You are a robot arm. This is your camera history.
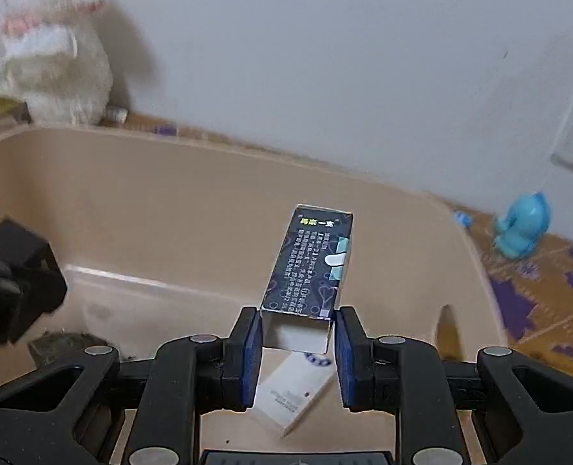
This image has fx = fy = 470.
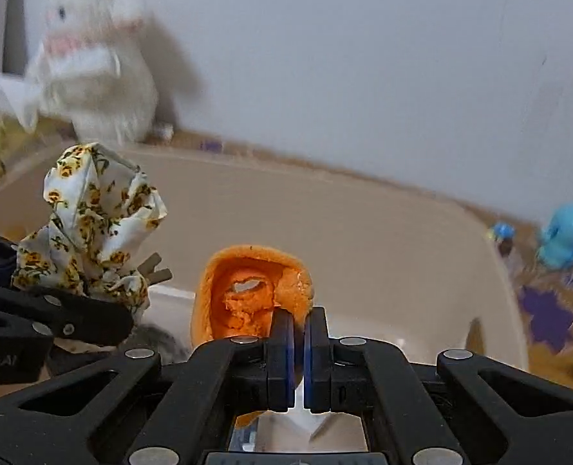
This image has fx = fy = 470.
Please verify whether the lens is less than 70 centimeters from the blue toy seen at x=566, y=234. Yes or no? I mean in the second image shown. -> yes
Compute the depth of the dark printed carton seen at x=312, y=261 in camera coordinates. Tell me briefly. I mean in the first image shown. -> It's about 15.5 centimeters away.
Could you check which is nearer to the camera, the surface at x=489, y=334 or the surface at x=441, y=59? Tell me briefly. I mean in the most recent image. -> That would be the surface at x=489, y=334.
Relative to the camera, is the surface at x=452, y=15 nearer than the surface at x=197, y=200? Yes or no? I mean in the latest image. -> no
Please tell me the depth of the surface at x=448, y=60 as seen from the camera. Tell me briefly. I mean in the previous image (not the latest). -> I'd say 44.8 centimeters.
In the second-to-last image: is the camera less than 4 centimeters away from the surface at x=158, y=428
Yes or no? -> no
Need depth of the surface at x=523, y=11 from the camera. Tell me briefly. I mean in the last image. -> I'd say 38.5 centimeters.
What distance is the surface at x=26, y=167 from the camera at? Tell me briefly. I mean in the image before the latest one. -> It's roughly 29.3 centimeters from the lens.
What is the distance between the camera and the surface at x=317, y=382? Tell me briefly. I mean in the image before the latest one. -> The camera is 29.6 centimeters from the surface at x=317, y=382.
